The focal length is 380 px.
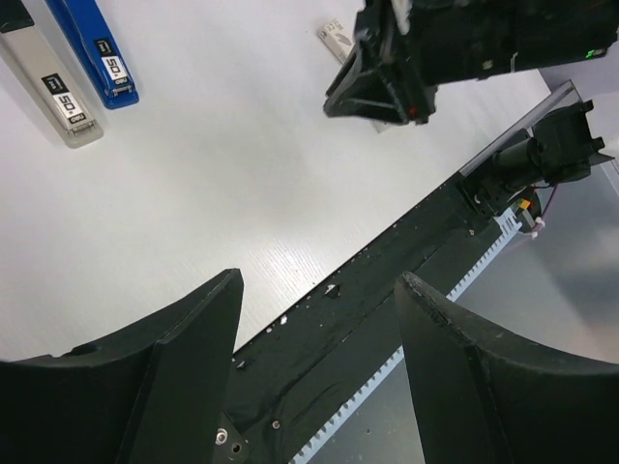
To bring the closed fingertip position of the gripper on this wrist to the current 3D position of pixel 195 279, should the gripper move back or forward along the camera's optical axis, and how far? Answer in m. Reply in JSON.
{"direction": "forward", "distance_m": 0.211}

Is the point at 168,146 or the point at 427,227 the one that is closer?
the point at 168,146

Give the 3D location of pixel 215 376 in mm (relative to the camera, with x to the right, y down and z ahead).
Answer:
(-30, 44, 115)

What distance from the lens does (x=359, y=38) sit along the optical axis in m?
0.240

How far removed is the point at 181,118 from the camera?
0.383m

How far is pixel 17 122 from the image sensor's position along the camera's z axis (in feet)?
1.052

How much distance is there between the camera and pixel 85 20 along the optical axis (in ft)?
1.039

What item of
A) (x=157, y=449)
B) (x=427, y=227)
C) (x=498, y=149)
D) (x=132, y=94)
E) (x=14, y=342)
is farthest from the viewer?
(x=498, y=149)

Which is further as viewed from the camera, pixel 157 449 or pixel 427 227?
pixel 427 227

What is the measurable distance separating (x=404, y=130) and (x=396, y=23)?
291mm

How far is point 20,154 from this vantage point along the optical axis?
12.50 inches

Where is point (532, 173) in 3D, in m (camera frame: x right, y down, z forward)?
(0.298, -0.081, 0.512)

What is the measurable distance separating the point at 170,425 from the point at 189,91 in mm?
376

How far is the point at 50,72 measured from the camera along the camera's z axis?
300mm

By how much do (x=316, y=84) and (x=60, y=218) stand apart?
31.2 centimetres

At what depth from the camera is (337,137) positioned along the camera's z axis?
46.1 cm

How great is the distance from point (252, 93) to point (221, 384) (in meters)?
0.366

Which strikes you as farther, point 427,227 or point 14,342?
point 427,227

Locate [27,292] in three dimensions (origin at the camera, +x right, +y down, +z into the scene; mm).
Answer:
(-232, 48, 302)

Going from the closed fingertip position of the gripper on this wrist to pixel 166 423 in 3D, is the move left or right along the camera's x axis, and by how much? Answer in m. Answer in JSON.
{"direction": "left", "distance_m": 0.032}

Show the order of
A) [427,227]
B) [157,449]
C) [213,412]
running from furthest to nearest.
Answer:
[427,227] > [213,412] > [157,449]

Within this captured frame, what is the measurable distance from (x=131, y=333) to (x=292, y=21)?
18.66 inches

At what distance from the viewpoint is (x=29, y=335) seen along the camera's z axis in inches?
11.72

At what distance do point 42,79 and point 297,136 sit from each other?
0.242 metres

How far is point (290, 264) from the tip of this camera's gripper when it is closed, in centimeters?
25.7

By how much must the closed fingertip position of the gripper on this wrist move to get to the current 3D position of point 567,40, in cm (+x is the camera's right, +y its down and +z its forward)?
(14.4, -13.0, 6.5)

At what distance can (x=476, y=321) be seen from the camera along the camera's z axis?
0.308 feet
